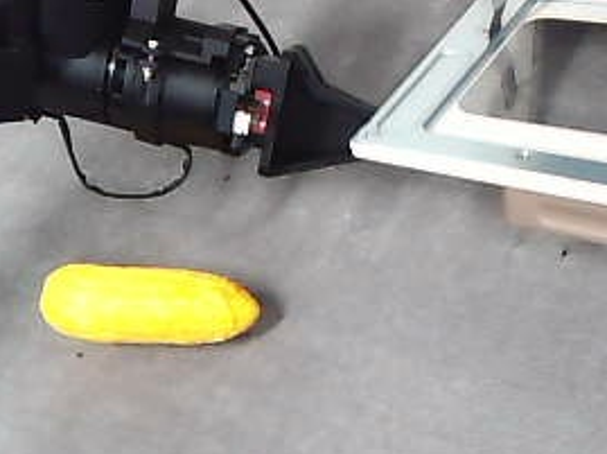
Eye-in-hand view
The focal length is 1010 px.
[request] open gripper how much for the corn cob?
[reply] roughly 41 millimeters
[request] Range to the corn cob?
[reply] I'd say 536 millimeters.
